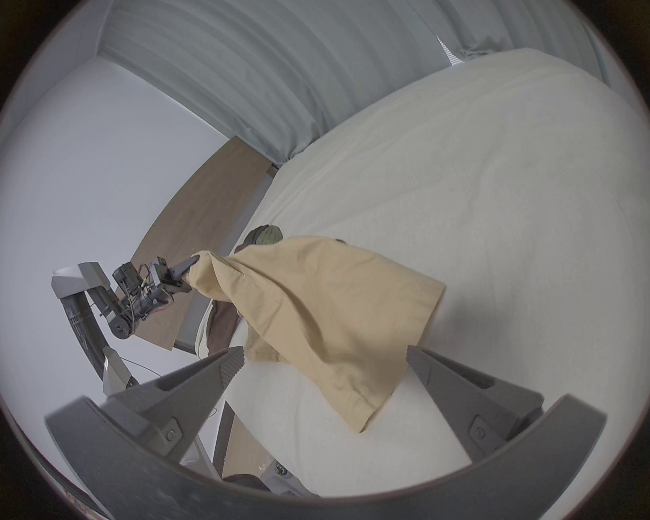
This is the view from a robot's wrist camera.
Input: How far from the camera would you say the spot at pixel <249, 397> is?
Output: ~29.5 centimeters
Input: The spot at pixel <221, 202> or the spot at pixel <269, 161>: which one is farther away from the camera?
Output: the spot at pixel <269, 161>
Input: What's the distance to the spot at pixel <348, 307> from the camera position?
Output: ~19.8 centimeters
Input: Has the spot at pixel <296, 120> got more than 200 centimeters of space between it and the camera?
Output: no
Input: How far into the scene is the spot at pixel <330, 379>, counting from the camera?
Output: ~16.5 centimeters
